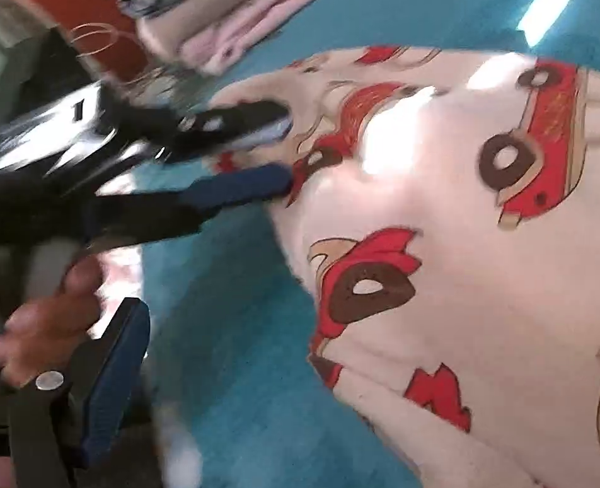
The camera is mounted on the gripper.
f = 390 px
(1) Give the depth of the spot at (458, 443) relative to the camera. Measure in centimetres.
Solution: 9.8 cm
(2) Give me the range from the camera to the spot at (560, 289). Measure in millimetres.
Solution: 97 mm
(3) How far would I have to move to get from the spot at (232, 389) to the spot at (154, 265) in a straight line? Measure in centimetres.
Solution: 14.8 cm
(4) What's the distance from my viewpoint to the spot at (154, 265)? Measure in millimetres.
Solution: 290 mm
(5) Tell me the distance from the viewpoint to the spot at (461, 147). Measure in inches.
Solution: 5.5 in
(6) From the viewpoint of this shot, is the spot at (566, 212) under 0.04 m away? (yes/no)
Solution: No
